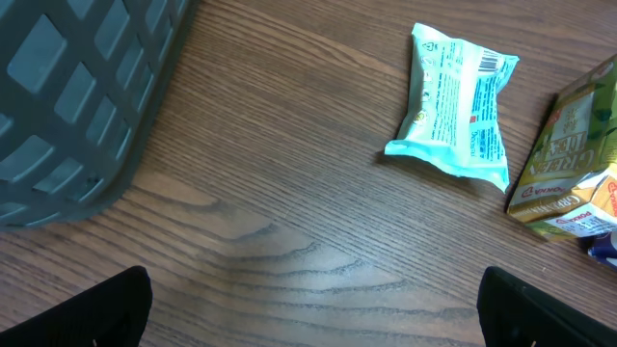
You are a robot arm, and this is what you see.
- the barcode seen at x=489, y=61 position wrt fingertips (inches; count right and down and forward as positive): 5.5, -1.8, 7.3
- gripper-frame vertical shift to the large grey plastic basket seen at x=91, y=51 (inches; positive means down): -2.4
- the teal packet seen at x=461, y=72 lateral position vs fingertips (inches; positive means right): 4.5
- Aim at the teal packet seen at x=461, y=72 image vertical direction: up
- the large grey plastic basket seen at x=91, y=51 forward offset from the jaw tips along the gripper's pointing direction (inches): 2.4
- the large grey plastic basket seen at x=91, y=51 lateral side relative to the gripper: left
